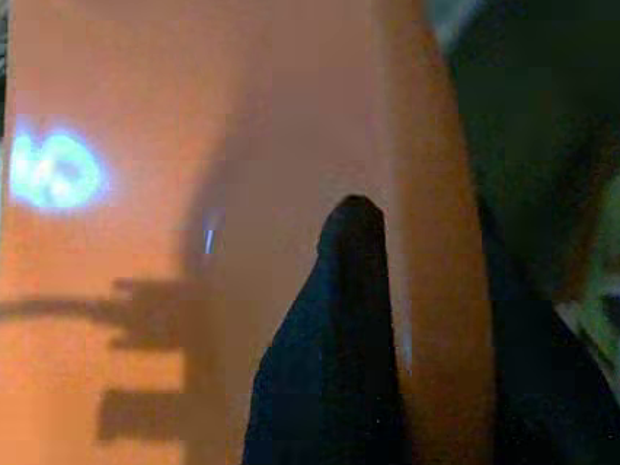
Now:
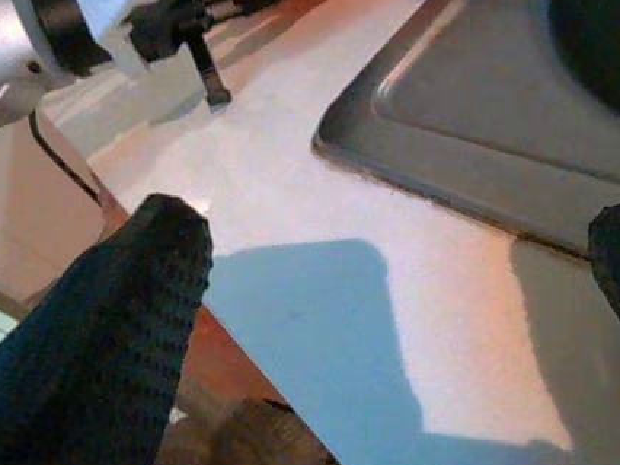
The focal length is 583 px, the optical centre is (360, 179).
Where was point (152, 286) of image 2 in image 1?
on the gripper
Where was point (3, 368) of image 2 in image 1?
on the gripper
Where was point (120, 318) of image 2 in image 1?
on the gripper
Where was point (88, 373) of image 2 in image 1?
on the gripper
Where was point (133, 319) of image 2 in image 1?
on the gripper
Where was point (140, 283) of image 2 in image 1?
on the gripper
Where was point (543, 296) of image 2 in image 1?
out of view
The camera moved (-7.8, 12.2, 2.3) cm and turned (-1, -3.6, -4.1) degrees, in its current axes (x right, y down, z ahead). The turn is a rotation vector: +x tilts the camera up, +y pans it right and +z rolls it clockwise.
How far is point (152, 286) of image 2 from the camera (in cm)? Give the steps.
Same point in image 1: it moves with the camera, so can't triangulate
Depth ≈ 7.7 cm
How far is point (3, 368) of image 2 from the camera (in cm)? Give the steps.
Same point in image 1: it moves with the camera, so can't triangulate
Depth ≈ 6.2 cm
